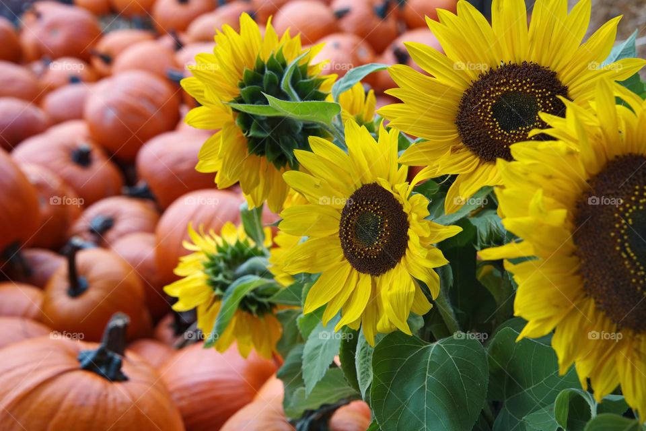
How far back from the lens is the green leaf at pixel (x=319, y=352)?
74.6 centimeters
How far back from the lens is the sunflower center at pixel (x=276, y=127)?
74.1 centimeters
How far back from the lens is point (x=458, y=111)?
67.9 centimeters
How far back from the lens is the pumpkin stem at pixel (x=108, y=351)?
106.2 centimeters
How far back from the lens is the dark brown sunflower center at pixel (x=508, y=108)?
66.0 centimeters
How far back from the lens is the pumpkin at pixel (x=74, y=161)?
183.1 centimeters
